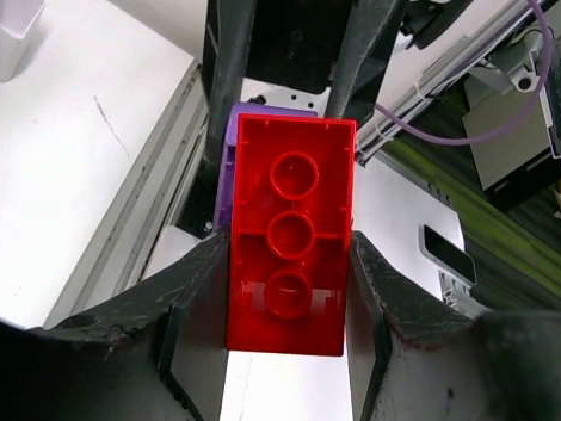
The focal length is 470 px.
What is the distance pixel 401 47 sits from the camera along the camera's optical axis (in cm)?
54.4

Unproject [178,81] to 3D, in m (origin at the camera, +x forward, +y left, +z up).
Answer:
(0.743, 0.161, 0.205)

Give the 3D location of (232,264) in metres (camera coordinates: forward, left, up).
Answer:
(0.126, 0.013, -0.014)

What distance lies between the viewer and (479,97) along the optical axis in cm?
420.9

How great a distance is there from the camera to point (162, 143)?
66.1cm

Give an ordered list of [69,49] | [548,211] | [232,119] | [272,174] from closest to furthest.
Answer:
[272,174]
[232,119]
[69,49]
[548,211]

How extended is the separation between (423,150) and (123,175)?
126.74 inches

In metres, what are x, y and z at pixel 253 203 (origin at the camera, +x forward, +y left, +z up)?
(0.125, 0.007, 0.002)

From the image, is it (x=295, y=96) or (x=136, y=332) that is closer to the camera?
(x=136, y=332)

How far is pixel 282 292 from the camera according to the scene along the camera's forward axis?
0.410 feet

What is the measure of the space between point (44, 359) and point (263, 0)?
0.598ft

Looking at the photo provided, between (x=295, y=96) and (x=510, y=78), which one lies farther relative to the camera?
(x=510, y=78)

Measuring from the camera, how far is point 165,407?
7.5cm

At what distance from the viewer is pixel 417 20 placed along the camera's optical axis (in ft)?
1.666

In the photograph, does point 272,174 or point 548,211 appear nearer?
point 272,174

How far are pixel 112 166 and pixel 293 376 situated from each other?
0.335 m

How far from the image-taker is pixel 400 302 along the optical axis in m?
0.086

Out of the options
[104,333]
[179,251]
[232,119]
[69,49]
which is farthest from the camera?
[69,49]

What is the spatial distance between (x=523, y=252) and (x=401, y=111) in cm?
326.1

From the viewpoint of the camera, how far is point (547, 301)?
335.1cm

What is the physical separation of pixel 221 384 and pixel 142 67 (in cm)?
67.0

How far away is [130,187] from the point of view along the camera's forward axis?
1.918 feet

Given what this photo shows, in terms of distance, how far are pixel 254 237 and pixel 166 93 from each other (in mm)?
635
